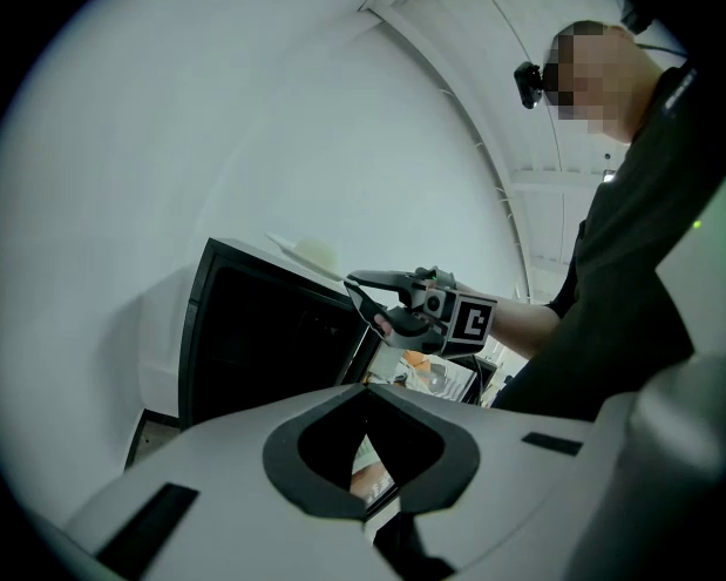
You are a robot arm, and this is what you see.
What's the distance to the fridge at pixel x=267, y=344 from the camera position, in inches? 23.0 inches
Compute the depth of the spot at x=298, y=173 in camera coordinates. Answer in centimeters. 65.2 centimeters
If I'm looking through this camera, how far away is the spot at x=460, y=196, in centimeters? 121.6 centimeters
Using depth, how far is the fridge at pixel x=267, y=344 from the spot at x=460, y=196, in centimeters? 159.8 centimeters
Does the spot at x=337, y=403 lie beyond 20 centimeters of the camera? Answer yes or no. no
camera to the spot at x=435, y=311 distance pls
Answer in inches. 7.8 inches
